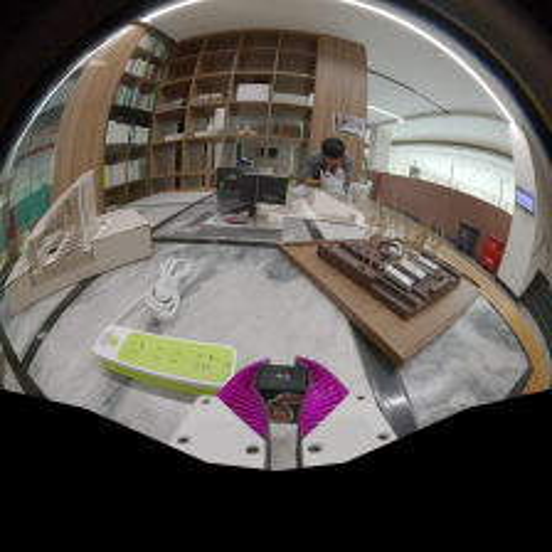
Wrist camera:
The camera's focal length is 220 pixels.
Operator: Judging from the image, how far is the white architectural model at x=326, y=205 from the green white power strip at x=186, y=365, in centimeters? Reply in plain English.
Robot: Straight line: 107.0 centimeters.
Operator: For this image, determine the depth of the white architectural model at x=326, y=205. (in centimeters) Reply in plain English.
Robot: About 109.3 centimeters.
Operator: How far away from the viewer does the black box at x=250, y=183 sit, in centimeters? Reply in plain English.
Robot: It's roughly 65.8 centimeters from the lens.
